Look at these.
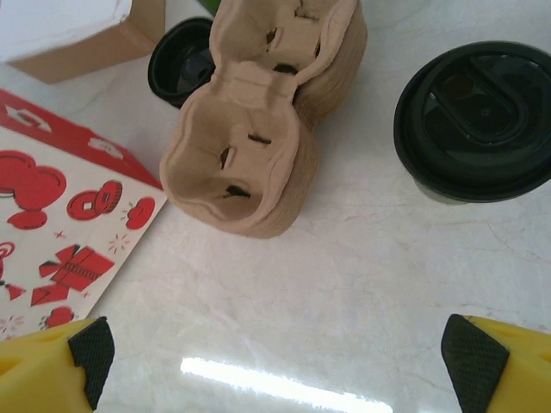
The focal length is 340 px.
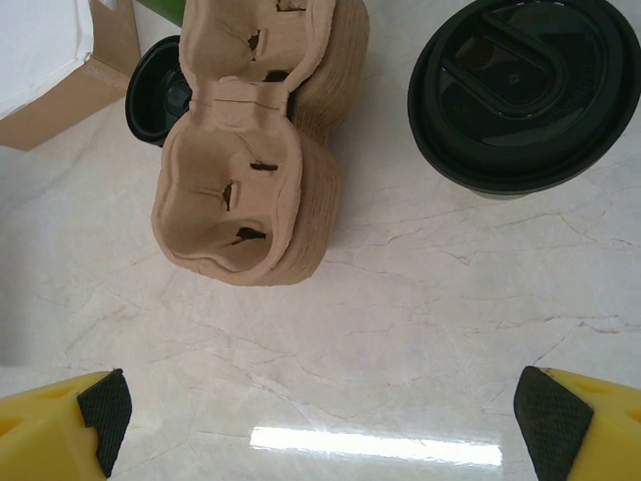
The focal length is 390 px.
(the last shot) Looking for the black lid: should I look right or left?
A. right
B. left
B. left
